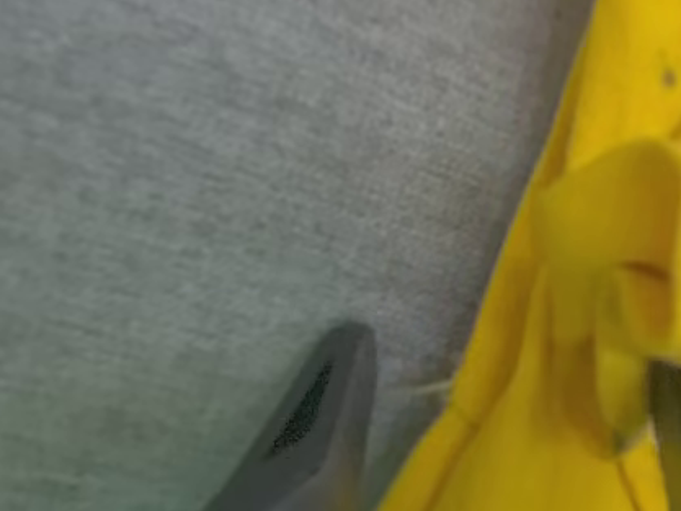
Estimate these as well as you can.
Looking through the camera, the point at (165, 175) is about 9.5 centimeters away.
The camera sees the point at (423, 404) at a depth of 10.6 centimeters.
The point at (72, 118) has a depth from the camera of 9.3 centimeters.
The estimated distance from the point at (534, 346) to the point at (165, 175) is 5.0 centimeters.
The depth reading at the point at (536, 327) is 10.2 centimeters.
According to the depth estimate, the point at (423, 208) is 10.4 centimeters from the camera.
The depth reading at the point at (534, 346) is 10.2 centimeters.
